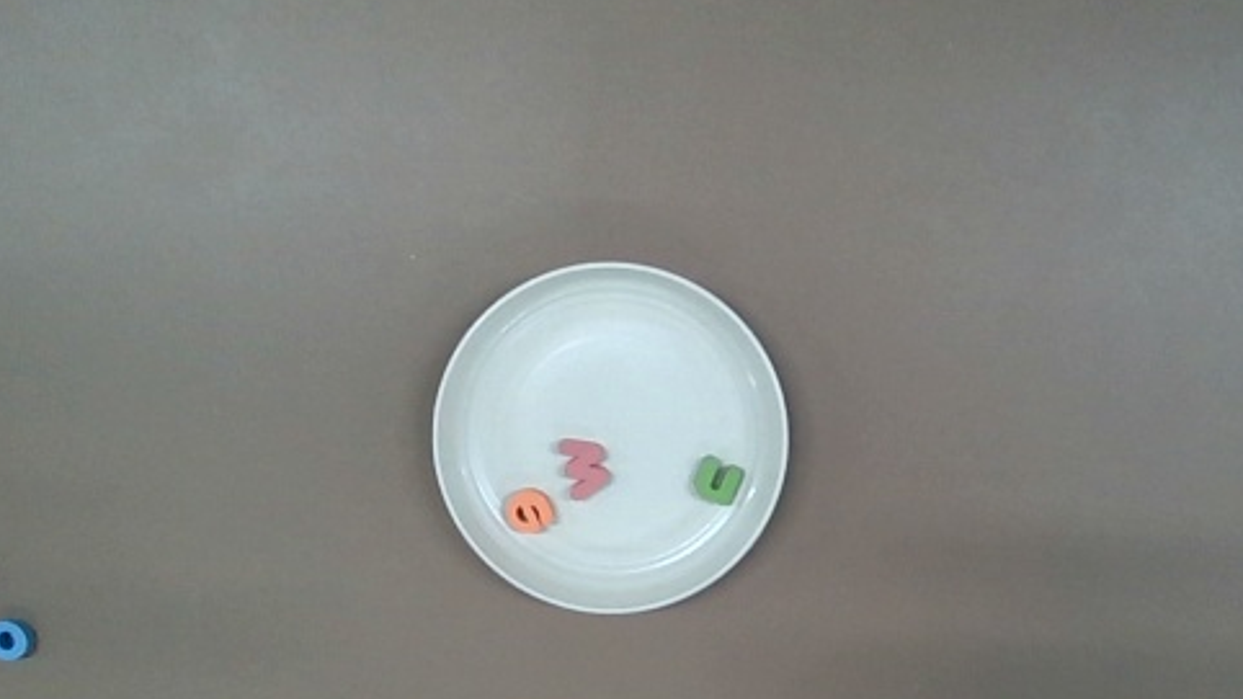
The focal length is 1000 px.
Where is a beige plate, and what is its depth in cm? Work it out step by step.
Pixel: (594, 352)
Endpoints: (431, 438), (790, 438)
Size in pixels = 790 - 431 = 359 px
Actual size ≈ 20.1 cm
Distance from the camera = focal length · actual size / size in pixels = 1000 · 20.1 / 359 = 56.0 cm
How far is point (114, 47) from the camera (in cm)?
54.6
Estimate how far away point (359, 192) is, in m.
0.56
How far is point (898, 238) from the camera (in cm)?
56.5
